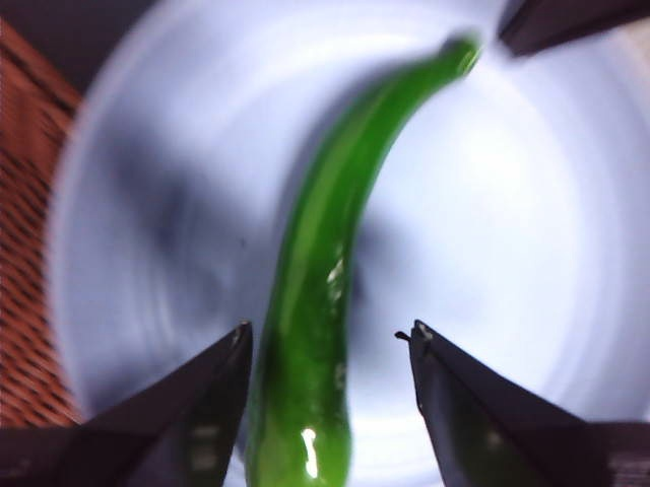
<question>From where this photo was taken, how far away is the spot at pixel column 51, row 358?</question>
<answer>It's 18.2 centimetres away.</answer>
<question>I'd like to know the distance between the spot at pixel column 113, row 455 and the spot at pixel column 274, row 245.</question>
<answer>Approximately 12.1 centimetres.</answer>
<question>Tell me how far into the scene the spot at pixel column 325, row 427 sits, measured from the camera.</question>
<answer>Approximately 13.4 centimetres.</answer>
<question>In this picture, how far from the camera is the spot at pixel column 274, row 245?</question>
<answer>Approximately 18.1 centimetres.</answer>
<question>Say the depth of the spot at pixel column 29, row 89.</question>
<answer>Somewhere near 16.6 centimetres.</answer>
